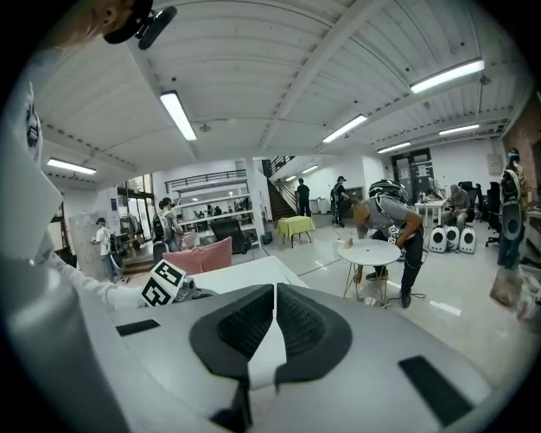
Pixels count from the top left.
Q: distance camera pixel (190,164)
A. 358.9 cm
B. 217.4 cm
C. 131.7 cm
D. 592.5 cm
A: A
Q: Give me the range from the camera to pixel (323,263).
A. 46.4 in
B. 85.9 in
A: B
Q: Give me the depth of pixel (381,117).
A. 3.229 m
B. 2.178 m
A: B
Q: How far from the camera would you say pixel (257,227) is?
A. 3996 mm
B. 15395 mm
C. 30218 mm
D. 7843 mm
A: A
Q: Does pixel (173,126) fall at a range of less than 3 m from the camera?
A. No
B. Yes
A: B
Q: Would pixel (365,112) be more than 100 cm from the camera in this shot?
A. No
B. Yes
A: B
